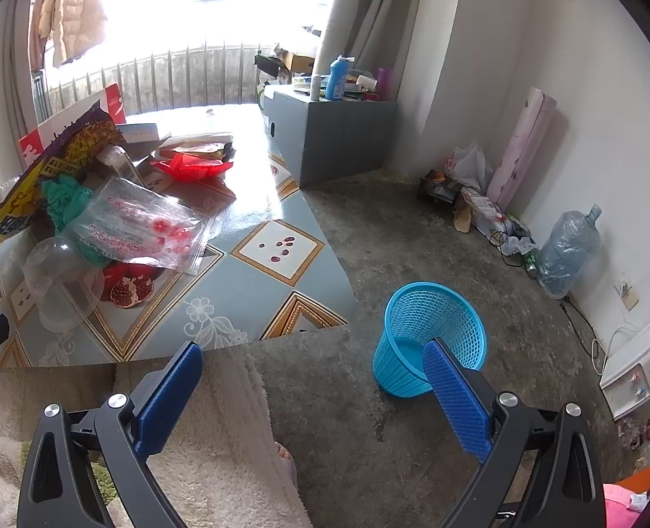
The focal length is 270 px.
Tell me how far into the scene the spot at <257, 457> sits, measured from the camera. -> Looks like 7.9 inches.
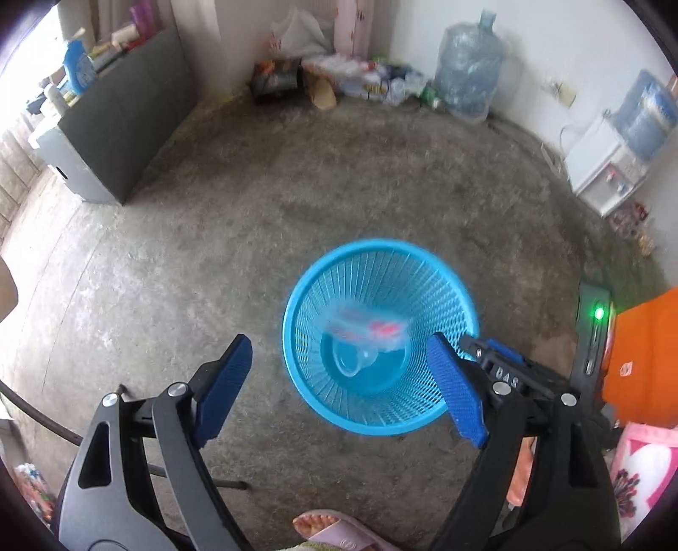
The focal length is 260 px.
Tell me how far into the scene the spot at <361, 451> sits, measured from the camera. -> Looks like 17.8 inches.
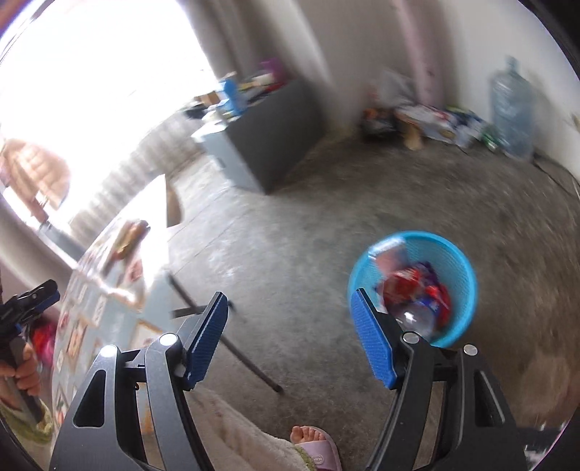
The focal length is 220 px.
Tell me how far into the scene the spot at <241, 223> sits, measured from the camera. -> Looks like 43.5 inches.
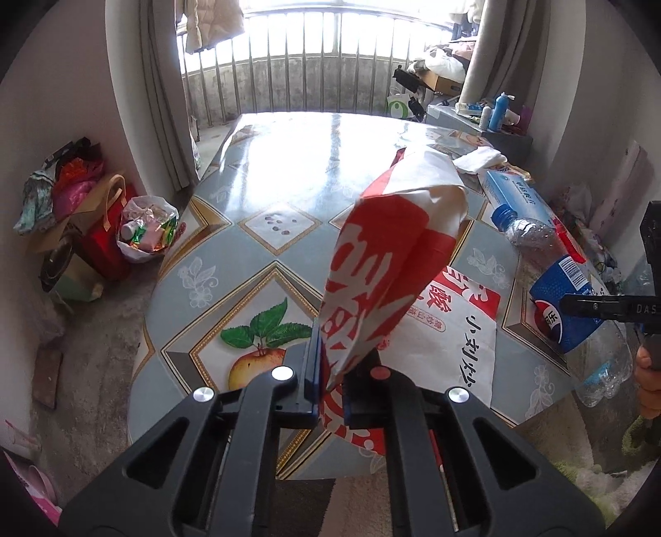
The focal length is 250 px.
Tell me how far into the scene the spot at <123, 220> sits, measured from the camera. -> Looks like 32.8 inches.
